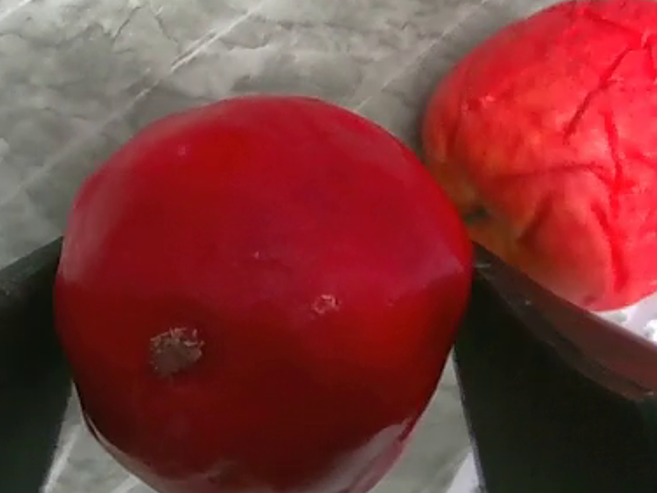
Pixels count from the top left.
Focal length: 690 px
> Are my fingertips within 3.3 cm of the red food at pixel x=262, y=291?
no
